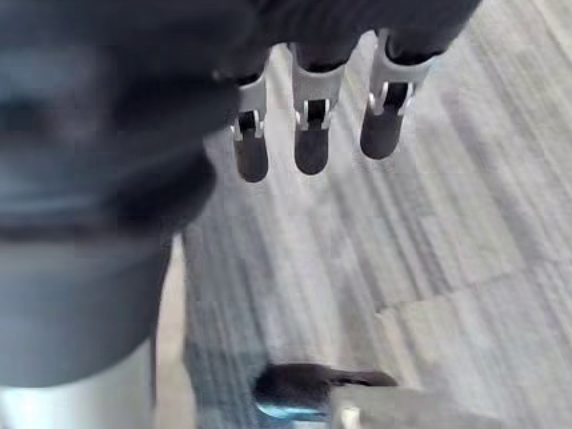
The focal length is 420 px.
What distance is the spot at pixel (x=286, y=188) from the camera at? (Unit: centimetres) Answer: The depth is 63.2 centimetres.
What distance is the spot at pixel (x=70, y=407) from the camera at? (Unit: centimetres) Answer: The depth is 7.3 centimetres.
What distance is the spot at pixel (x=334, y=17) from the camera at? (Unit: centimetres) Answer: The depth is 8.2 centimetres.
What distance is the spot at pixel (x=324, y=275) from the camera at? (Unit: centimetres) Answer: The depth is 59.2 centimetres.
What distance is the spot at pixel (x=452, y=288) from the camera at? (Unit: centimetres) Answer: The depth is 56.9 centimetres.
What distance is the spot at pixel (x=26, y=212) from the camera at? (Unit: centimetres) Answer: The depth is 5.5 centimetres.
